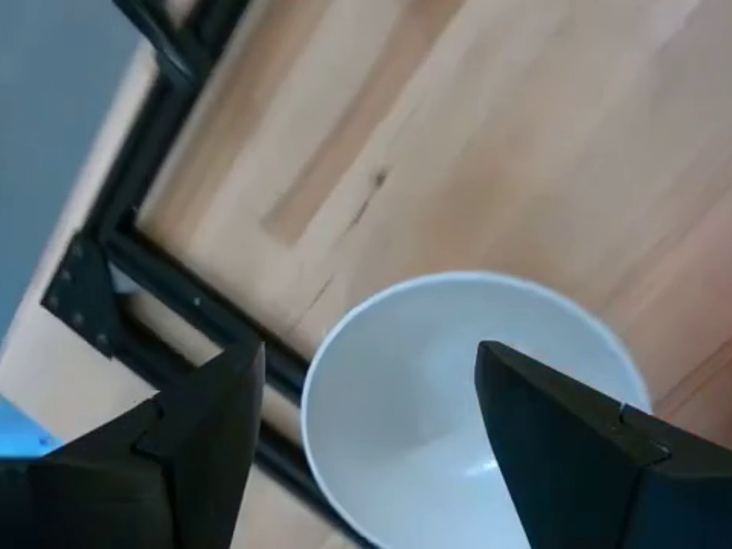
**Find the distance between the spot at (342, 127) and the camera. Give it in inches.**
11 inches

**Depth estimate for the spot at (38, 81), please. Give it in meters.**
1.24 meters

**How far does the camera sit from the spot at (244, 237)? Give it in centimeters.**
30 centimeters

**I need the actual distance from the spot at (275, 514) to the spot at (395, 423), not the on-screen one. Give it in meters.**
0.13 meters

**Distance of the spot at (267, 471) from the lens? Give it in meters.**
0.32 meters

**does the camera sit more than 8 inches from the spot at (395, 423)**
yes

